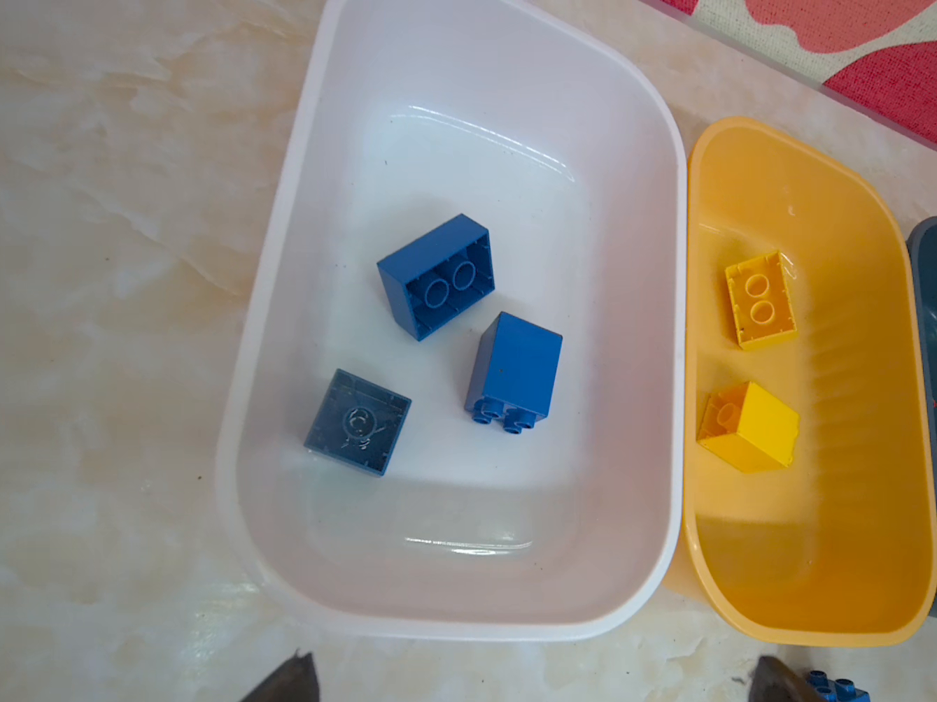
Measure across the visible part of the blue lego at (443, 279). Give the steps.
Physical size ≈ 3.7 cm
Edge pixels: (419, 238), (462, 311)
Apparent size = √((462 − 419)² + (311 − 238)²) = 85 px
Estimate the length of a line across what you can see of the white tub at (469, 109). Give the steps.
Physical size ≈ 16.6 cm
Edge pixels: (248, 314), (684, 323)
Apparent size = √((684 − 248)² + (323 − 314)²) = 436 px
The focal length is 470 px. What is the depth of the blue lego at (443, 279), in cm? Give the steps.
Distance = focal length × physical size ÷ apparent size = 470 × 3.7 ÷ 85 = 20.5 cm
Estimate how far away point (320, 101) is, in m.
0.167
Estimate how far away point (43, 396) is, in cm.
17.4
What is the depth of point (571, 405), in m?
0.252
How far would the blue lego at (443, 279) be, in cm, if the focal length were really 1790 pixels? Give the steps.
Distance = focal length × physical size ÷ apparent size = 1790 × 3.7 ÷ 85 = 77.9 cm
